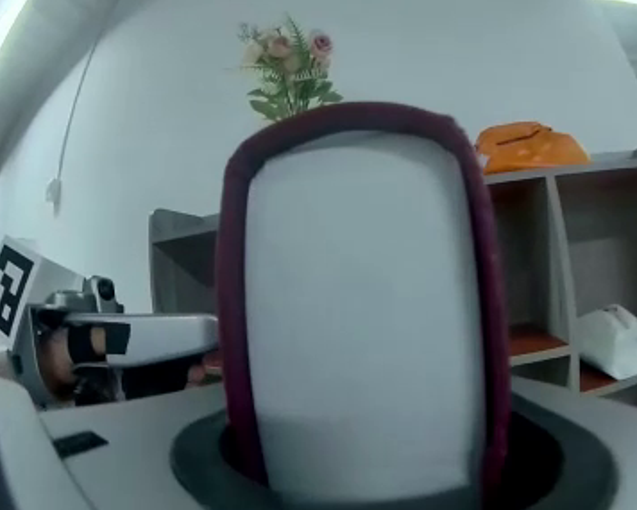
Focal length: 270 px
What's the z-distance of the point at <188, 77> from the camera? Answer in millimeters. around 707mm
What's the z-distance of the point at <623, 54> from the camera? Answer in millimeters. around 238mm
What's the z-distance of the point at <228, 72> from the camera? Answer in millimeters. around 638mm
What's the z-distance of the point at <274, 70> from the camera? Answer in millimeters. around 350mm
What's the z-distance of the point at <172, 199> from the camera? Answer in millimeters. around 674mm
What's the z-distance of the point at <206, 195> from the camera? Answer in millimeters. around 622mm
